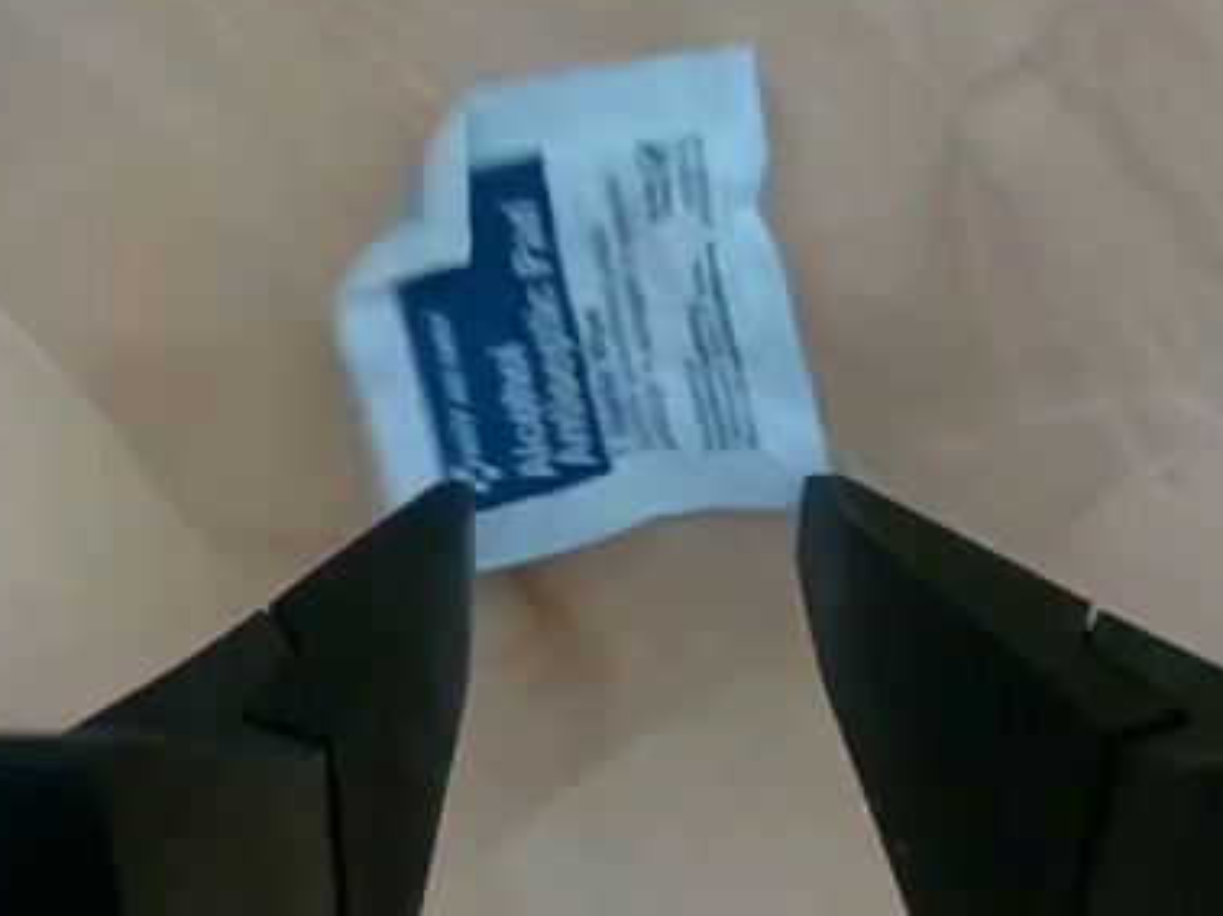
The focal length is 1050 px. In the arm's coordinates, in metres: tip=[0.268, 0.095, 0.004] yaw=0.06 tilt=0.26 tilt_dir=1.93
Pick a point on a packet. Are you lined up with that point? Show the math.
Packet: at (587, 360)
Going straight down, the gripper lands at: (632, 497)
Error right in the image ≈ -0.005 m
Error up in the image ≈ 0.015 m
Image right, in the arm's axes = (cos(yaw), sin(yaw)) = (cos(0.06), sin(0.06)) = (0.998, 0.060)
Image up, in the arm's axes = (-sin(yaw), cos(yaw)) = (-0.060, 0.998)
Move = error right × image right + error up × image up = -0.005 × (0.998, 0.060) + 0.015 × (-0.060, 0.998) = (-0.006, 0.015) m
Goal = tip + move = (0.268, 0.095) + (-0.006, 0.015) = (0.262, 0.110) m
Distance to move = √((-0.006)² + 0.015²) = 0.016 m
Lined up (within 0.02 m)? 0.016 < 0.02, so yes
